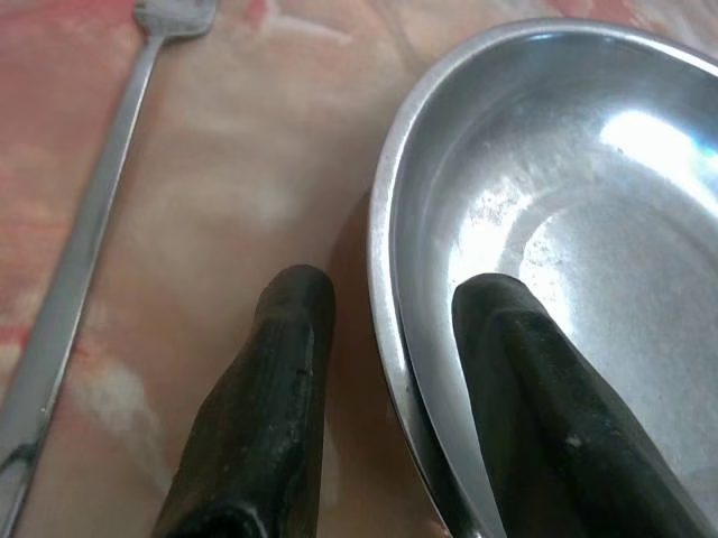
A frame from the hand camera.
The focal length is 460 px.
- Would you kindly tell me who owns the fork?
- I'm sorry, but I can't tell from the photo who owns the fork.
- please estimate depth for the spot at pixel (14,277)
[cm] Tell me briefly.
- The spot at pixel (14,277) sits about 10.3 cm away.
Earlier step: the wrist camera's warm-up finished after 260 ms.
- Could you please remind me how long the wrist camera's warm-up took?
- It took 260 ms.
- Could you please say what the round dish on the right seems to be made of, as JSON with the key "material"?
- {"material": "metal"}
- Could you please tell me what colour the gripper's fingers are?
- The gripper's fingers are black.
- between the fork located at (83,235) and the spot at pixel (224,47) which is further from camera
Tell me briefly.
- The more distant is the spot at pixel (224,47).
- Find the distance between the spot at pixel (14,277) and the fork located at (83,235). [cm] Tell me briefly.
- Just about 1.7 cm.
